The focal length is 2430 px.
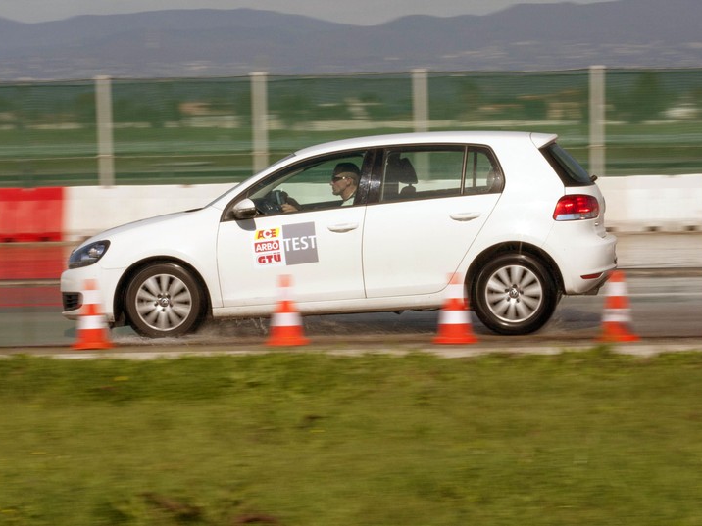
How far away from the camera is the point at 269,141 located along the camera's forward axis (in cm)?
3977

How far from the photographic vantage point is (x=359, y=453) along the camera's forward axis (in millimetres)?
11719

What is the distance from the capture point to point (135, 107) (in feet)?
132

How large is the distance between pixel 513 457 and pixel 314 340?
8.08m

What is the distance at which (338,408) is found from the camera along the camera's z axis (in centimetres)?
1355

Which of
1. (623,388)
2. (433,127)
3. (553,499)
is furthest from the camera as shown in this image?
(433,127)

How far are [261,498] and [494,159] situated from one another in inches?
357

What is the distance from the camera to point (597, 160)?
127 feet

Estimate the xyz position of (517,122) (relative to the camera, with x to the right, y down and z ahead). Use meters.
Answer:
(2.67, -2.25, 38.95)

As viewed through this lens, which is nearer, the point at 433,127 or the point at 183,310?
the point at 183,310

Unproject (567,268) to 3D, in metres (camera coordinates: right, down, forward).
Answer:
(1.66, 0.05, 18.66)

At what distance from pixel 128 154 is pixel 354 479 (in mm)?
29824

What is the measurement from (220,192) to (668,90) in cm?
748

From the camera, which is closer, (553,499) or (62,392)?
(553,499)

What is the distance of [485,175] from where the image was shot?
1890cm

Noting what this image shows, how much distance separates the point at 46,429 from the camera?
12898mm

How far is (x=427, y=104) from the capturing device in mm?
39132

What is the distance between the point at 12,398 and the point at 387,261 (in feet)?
15.5

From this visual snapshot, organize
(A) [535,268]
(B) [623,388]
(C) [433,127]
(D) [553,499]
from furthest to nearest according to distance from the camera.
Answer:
(C) [433,127], (A) [535,268], (B) [623,388], (D) [553,499]

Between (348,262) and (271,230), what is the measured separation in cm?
68

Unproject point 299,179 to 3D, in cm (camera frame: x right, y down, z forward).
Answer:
(-41, -67, 1948)

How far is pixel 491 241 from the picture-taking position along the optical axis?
61.1 ft

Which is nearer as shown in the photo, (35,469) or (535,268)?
(35,469)
